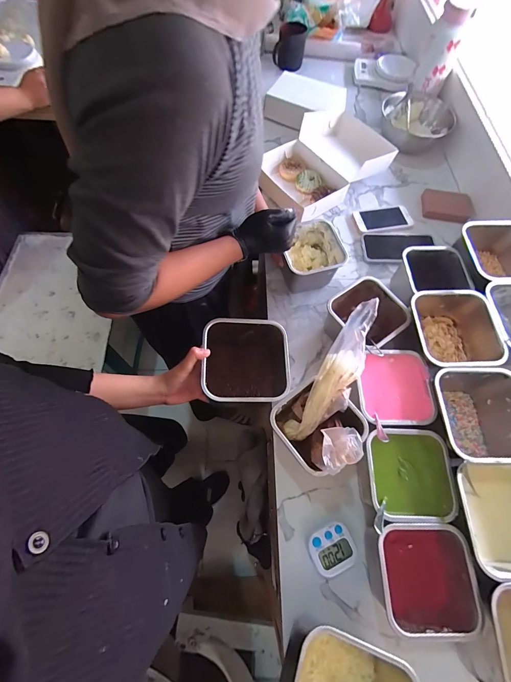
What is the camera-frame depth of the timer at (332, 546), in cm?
45.5
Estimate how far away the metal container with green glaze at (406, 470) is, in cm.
45.7
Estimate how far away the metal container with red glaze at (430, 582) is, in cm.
41.9
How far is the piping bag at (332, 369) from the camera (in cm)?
45.8
